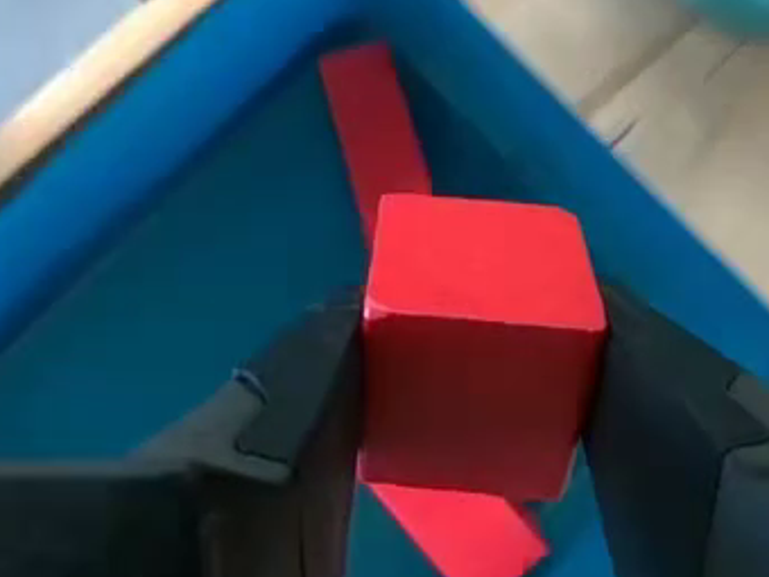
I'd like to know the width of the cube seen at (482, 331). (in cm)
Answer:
2.7 cm
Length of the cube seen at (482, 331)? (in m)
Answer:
0.039 m
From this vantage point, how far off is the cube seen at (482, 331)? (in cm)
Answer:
8.4 cm
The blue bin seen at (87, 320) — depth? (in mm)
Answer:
257 mm
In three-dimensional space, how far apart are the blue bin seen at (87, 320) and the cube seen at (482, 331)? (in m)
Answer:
0.212 m
